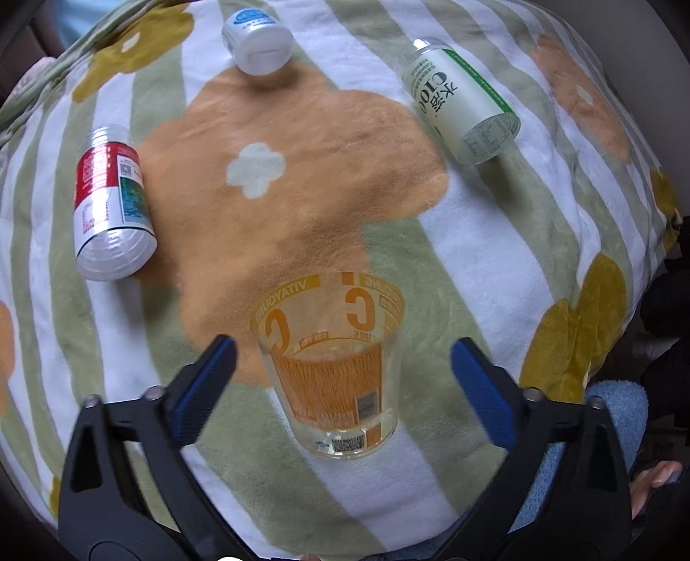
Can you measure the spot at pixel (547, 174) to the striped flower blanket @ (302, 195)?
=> around 23.5 cm
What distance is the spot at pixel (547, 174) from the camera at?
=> around 19.4 cm
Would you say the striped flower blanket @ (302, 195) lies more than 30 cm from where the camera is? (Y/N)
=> N
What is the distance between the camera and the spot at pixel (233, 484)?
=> around 12.9 cm
